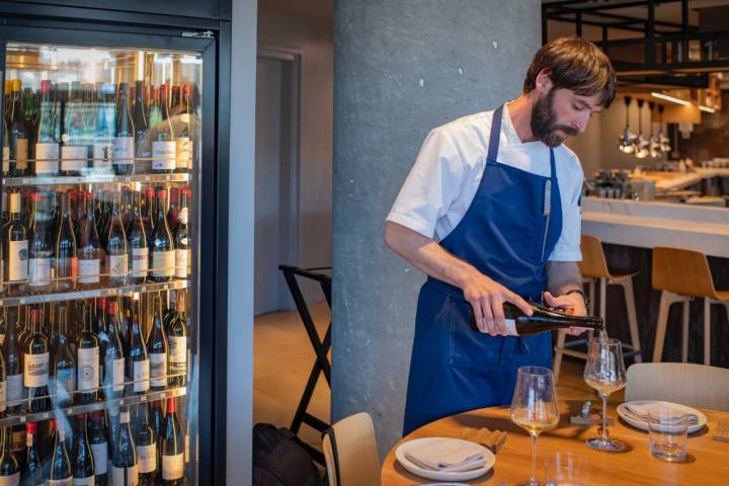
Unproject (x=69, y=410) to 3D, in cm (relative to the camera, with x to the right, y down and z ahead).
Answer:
(-97, 55, 277)

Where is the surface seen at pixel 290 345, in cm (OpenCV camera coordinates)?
(-59, 81, 667)

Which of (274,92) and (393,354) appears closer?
(393,354)

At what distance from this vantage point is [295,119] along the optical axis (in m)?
7.90

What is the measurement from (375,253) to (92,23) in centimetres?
131

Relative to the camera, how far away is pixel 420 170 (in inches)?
86.8

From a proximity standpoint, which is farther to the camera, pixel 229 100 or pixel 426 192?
pixel 229 100

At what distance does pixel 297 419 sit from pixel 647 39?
4369 millimetres

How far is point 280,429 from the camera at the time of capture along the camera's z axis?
143 inches

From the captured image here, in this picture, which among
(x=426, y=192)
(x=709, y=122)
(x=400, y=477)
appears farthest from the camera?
(x=709, y=122)

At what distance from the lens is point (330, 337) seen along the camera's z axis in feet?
12.9

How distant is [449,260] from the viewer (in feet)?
6.91

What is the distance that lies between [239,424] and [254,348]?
138 inches

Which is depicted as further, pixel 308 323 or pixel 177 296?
pixel 308 323

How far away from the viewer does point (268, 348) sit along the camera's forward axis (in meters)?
6.55

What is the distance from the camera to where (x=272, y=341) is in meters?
6.81

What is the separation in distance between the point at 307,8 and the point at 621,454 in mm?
6287

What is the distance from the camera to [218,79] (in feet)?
9.48

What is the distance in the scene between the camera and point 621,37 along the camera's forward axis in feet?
33.1

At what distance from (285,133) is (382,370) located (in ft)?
16.2

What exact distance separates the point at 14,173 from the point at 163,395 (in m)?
0.90

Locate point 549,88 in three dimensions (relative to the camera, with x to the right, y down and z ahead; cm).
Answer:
(47, -39, 214)

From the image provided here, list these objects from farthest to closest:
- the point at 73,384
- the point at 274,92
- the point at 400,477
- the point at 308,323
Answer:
the point at 274,92 > the point at 308,323 > the point at 73,384 > the point at 400,477
